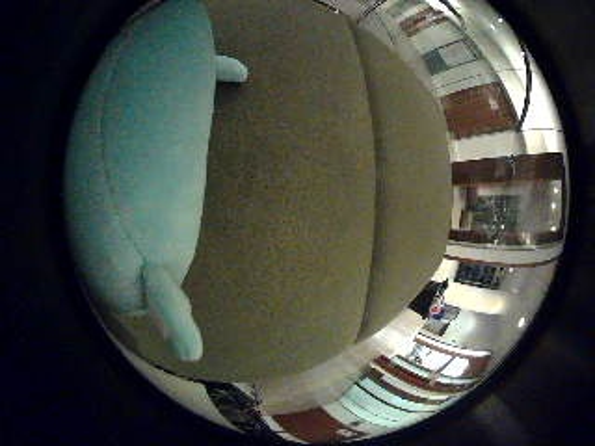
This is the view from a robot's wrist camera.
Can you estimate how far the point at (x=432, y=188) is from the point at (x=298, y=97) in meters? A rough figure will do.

0.34 m

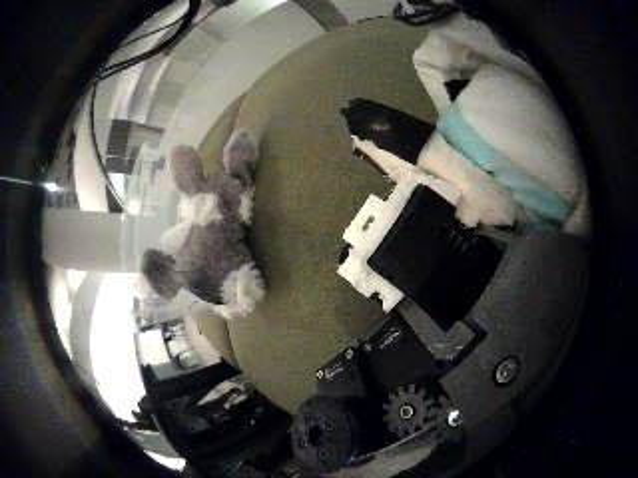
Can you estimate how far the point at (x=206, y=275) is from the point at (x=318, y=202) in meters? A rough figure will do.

0.11 m

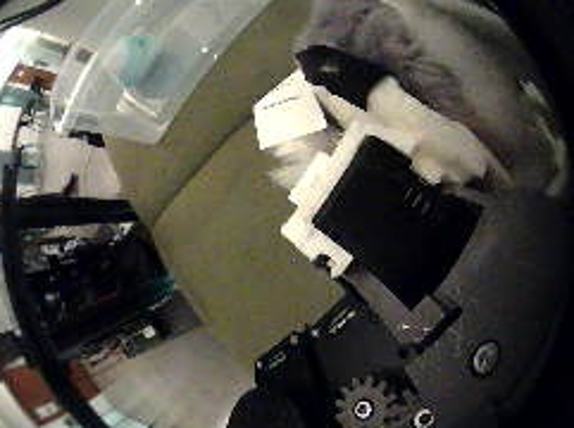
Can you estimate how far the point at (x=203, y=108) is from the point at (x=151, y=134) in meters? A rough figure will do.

0.10 m

